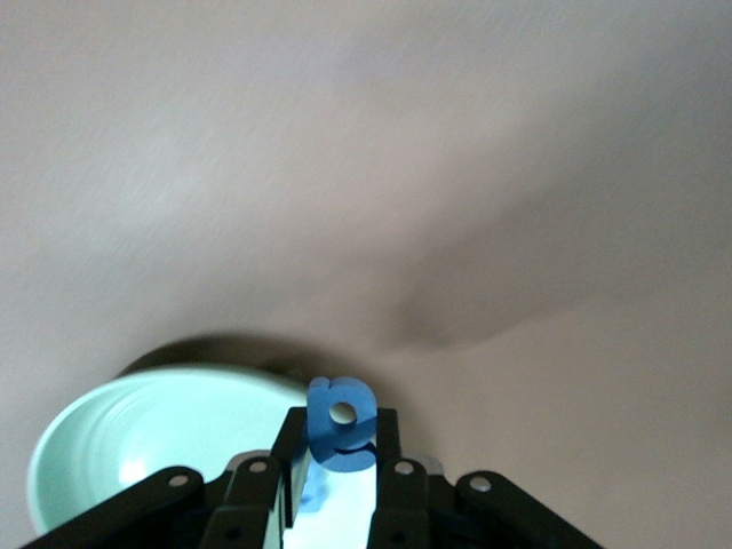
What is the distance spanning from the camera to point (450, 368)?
217 mm

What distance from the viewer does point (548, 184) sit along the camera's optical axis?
0.18 metres

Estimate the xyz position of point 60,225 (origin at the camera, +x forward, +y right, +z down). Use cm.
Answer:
(19.7, -13.9, -2.4)

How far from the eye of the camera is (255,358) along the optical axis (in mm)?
218

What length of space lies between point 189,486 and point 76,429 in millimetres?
152

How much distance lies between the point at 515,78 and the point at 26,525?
36.4cm

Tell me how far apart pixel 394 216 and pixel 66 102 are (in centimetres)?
14.1

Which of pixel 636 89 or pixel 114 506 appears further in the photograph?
pixel 636 89

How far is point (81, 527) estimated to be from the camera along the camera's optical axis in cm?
9.2

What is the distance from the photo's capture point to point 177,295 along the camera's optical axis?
20.7 centimetres

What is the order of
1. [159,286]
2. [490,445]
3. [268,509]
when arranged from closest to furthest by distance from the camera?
[268,509] < [159,286] < [490,445]

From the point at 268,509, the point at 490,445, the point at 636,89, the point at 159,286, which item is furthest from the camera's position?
the point at 490,445

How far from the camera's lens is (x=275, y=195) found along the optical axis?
0.619 ft

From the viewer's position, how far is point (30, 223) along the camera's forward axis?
198mm

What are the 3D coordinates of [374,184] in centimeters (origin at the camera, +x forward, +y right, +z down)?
(18.6, 0.2, -4.0)

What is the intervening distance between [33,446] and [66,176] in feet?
0.52

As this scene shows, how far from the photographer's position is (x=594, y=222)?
0.617ft

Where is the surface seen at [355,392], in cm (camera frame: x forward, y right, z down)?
(14.4, -0.5, 3.7)

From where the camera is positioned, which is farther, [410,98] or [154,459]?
[154,459]

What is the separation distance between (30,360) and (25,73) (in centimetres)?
13.8

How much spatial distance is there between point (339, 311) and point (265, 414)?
6.9 centimetres

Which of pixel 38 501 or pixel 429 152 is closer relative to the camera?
pixel 429 152

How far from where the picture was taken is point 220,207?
0.628 ft
